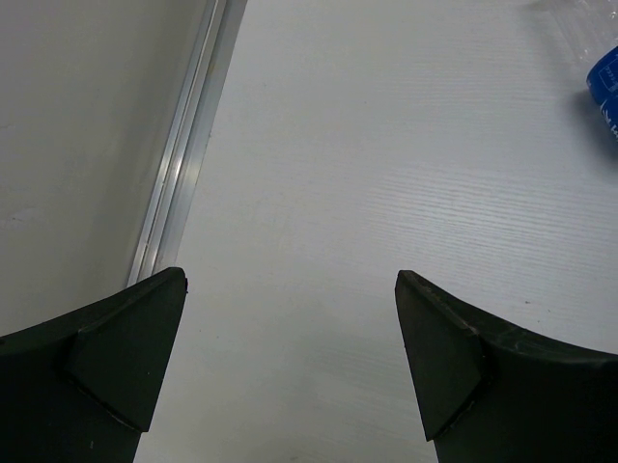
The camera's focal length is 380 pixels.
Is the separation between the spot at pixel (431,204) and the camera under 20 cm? No
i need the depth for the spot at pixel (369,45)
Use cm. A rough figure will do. It's 36 cm away.
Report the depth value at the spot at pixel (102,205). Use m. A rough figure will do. About 0.38 m from the camera.
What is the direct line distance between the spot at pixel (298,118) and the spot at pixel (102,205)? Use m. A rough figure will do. They're about 0.22 m apart.
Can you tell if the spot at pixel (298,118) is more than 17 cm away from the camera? Yes
